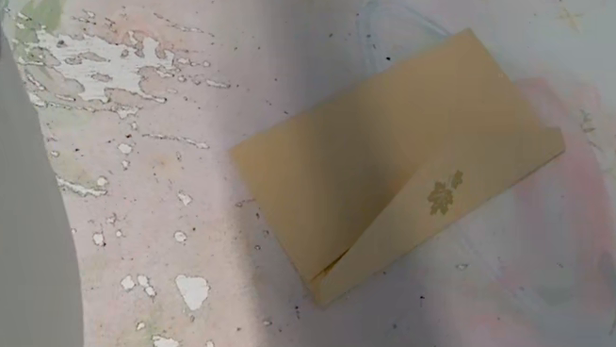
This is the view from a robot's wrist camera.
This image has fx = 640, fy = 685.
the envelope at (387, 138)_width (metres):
0.109
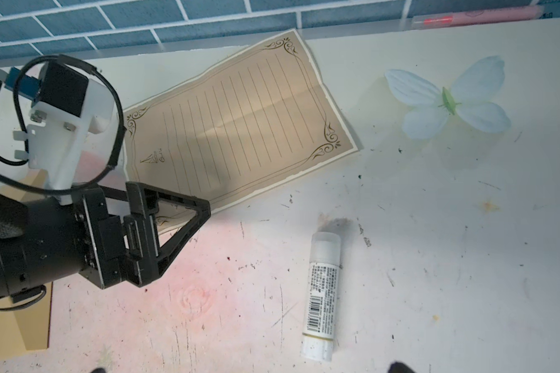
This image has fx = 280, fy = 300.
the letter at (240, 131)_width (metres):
0.252
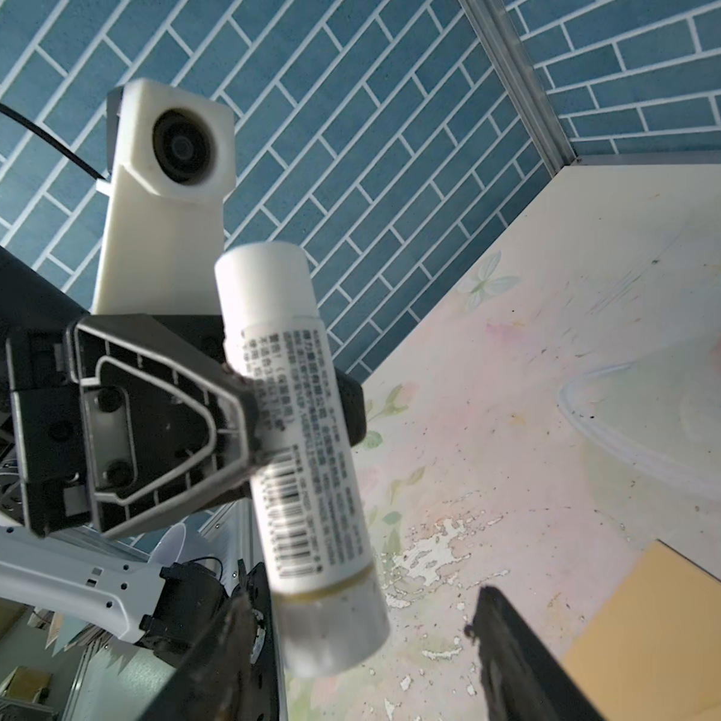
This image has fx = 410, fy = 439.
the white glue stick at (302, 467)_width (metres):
0.021
